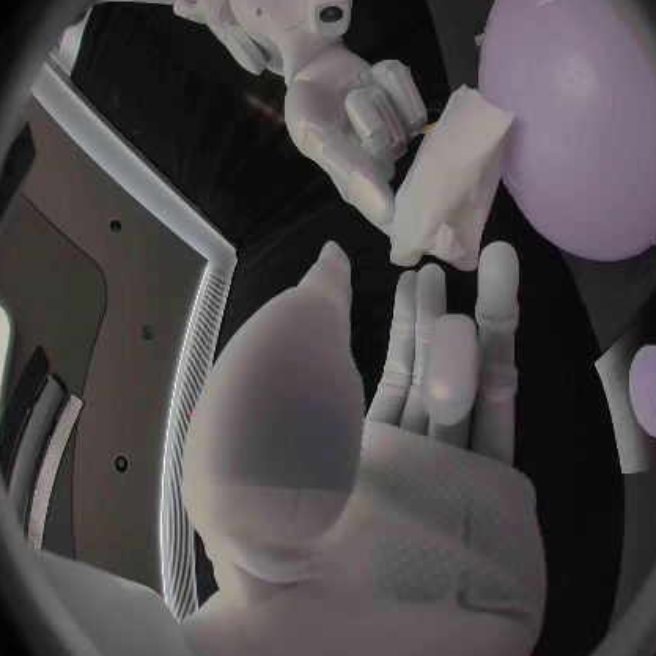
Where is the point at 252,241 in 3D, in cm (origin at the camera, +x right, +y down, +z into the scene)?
(-52.3, -46.9, 137.5)

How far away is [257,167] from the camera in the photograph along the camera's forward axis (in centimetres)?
97.6

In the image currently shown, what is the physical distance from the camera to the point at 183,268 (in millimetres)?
1188

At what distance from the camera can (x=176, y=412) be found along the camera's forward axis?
105.2 cm

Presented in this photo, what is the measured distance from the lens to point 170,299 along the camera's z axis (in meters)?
1.112

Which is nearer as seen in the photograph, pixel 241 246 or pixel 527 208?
pixel 527 208

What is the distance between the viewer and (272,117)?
75.2 centimetres

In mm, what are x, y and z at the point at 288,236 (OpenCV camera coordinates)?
(-217, -393, 1108)

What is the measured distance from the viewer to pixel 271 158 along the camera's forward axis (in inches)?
36.52

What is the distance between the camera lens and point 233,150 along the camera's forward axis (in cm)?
89.4

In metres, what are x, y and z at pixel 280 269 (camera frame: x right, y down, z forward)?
(-0.243, -0.236, 1.063)

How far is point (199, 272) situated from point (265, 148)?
2.590ft

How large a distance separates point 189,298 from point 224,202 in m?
0.532

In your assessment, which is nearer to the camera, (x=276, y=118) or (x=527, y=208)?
(x=527, y=208)

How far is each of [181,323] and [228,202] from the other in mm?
664

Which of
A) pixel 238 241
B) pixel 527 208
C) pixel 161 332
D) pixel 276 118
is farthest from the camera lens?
pixel 238 241

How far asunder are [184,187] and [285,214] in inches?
28.29

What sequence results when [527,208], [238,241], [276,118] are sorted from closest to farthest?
[527,208] → [276,118] → [238,241]

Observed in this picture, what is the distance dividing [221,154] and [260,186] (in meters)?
0.264

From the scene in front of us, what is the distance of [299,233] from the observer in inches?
41.30

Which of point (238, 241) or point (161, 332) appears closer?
point (161, 332)

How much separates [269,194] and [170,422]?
1.194 m

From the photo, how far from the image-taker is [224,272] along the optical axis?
4.642 feet
